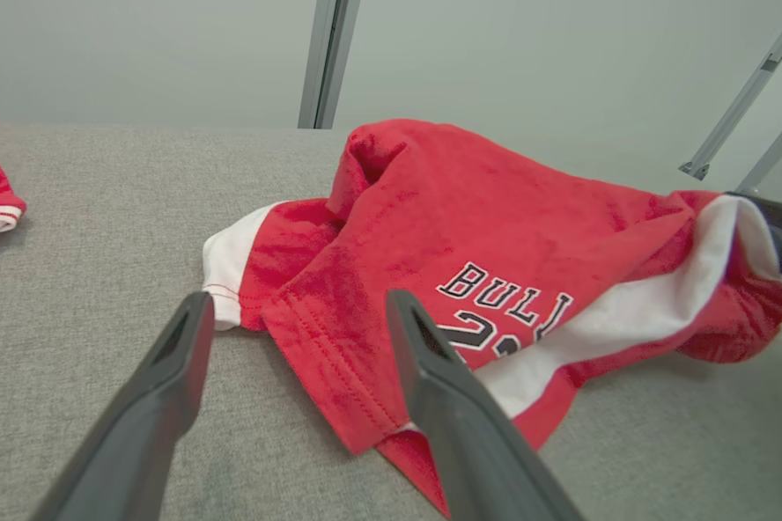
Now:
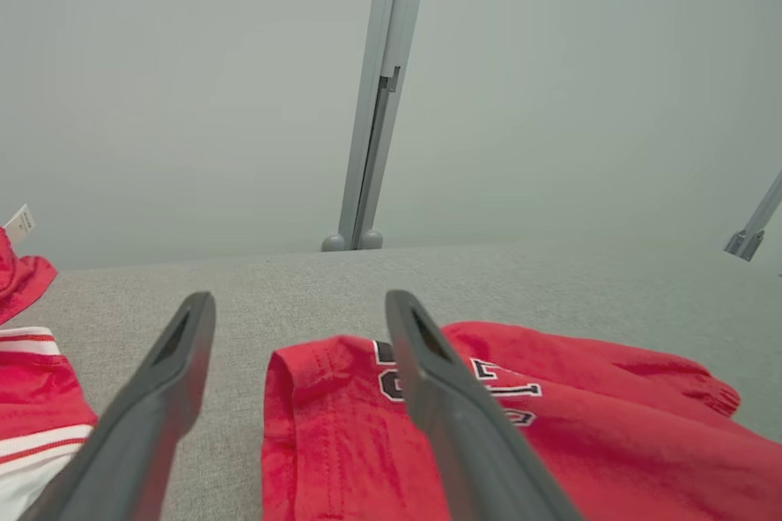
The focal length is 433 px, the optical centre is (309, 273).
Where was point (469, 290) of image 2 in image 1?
hidden
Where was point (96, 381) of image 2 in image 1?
[29, 190]
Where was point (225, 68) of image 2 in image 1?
out of view
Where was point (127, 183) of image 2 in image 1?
[76, 60]
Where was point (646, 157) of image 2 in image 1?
[604, 79]
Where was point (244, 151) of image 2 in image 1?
[200, 34]
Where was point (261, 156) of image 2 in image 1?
[217, 41]
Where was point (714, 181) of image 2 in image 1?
[667, 110]
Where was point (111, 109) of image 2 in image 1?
out of view
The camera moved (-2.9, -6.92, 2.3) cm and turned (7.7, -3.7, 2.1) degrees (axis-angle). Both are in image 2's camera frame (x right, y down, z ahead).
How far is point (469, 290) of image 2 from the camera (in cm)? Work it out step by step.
Same point in image 1: hidden, so can't triangulate
Estimated depth ~ 36.2 cm
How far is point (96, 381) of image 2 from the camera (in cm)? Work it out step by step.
Same point in image 1: (29, 190)
Lens distortion: small
Without the rotation = (29, 190) rotated by (-7.7, 3.7, -2.1) degrees = (69, 260)
Disparity in y = 260 - 381 = -121 px
Pixels from centre = 260 - 273 = -13 px
Depth = (focal length * move down - pixels from centre * move ahead) / disparity = (433 * (-6.92) - (-13) * 2.3) / (-121) = (-2996.36 - (-29.9)) / (-121) = -2966.46 / (-121) = 24.5 cm
